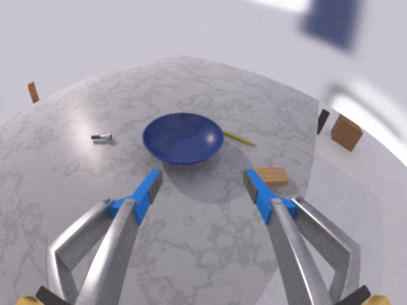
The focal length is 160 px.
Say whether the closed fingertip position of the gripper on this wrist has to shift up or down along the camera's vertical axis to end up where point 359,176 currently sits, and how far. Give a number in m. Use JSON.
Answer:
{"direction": "down", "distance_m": 0.293}

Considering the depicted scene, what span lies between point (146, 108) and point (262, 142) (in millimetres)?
333

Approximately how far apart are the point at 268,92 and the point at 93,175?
0.736 metres

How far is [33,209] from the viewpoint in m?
0.159

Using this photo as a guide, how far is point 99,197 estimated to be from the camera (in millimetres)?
215

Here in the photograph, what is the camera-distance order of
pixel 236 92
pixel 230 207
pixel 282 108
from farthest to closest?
pixel 236 92, pixel 282 108, pixel 230 207

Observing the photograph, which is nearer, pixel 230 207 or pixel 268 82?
pixel 230 207

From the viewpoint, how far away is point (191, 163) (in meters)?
0.251

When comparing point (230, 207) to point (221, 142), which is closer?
point (230, 207)

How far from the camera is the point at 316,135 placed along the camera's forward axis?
42.9 centimetres

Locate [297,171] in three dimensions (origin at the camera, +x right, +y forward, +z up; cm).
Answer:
(20.7, 30.3, -4.1)

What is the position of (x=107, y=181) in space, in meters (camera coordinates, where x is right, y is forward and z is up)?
(-0.170, 0.241, -0.051)

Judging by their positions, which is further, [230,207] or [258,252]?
[230,207]

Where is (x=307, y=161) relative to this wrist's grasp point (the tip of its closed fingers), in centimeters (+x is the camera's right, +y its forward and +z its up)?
(25.5, 20.4, -0.4)

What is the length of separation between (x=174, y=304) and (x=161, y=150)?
0.851 feet

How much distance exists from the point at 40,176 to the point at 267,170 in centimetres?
48.0

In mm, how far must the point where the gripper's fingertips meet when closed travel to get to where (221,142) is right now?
178

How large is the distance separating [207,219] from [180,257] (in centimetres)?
6.7

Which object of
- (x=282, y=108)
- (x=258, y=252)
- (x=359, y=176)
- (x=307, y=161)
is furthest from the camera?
(x=359, y=176)

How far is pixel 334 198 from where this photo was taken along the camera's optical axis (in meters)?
1.096

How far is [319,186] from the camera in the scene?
119.9cm

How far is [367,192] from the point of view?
1141 millimetres

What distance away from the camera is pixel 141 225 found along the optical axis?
0.196 meters

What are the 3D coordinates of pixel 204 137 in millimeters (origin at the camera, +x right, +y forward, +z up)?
(2, 340, 31)

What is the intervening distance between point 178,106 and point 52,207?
41.4 cm

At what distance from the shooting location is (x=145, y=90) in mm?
540
